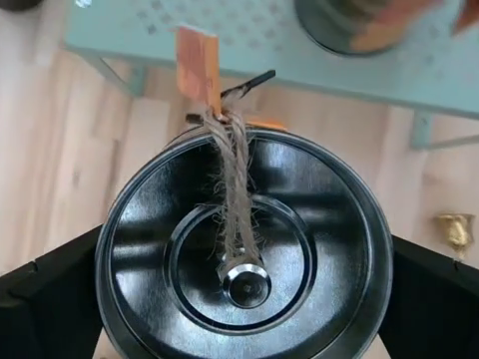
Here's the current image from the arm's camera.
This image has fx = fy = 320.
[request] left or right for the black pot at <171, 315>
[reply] Left.
